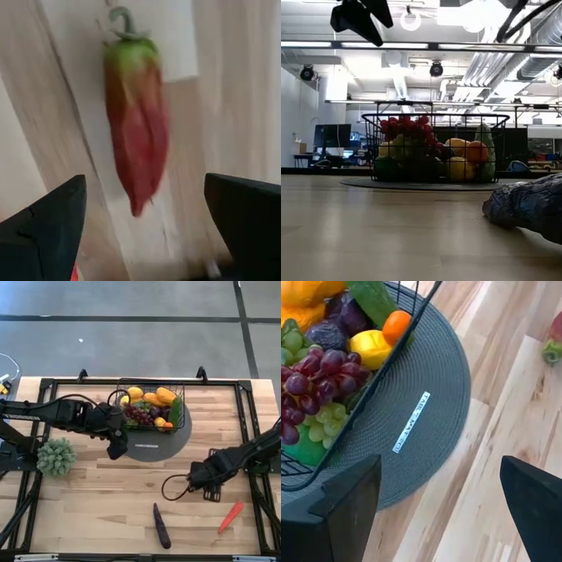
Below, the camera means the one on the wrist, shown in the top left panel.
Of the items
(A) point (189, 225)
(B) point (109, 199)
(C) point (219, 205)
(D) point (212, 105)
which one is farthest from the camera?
(A) point (189, 225)

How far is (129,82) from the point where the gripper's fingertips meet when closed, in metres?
0.064

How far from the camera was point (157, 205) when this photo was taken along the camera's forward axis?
22.1 cm

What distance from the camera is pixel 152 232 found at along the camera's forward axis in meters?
0.232

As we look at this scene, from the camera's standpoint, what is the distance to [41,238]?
60 mm

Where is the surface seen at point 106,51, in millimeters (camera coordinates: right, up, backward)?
(-23, 59, -166)

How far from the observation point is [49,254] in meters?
0.065

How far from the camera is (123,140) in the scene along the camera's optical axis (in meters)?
0.163

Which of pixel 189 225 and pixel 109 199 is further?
pixel 189 225

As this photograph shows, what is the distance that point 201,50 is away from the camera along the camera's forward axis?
0.571ft

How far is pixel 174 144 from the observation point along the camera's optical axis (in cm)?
20.0

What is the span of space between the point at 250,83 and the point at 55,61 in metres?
0.138

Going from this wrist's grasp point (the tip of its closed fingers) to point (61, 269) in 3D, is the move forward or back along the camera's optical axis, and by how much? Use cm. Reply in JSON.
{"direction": "back", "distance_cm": 3.7}

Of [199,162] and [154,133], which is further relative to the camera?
[199,162]

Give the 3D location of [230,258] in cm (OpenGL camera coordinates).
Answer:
(9.0, -11.8, -25.8)

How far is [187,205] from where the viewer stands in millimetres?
225

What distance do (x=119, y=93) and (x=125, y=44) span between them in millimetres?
27

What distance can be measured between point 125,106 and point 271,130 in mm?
124

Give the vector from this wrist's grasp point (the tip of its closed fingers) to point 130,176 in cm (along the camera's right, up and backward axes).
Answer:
(-1.1, -0.6, -6.7)

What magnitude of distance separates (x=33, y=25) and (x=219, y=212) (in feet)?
0.494

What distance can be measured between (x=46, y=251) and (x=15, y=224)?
0.011 meters

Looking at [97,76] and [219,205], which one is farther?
[97,76]

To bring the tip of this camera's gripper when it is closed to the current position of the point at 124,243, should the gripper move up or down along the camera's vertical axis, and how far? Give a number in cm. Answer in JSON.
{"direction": "down", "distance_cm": 7.8}

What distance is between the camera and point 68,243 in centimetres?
7.9

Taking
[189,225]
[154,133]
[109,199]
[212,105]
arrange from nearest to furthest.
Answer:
[154,133]
[212,105]
[109,199]
[189,225]

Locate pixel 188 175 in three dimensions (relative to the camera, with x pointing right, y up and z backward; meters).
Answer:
(0.039, -0.029, -0.213)

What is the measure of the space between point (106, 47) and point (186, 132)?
0.280ft
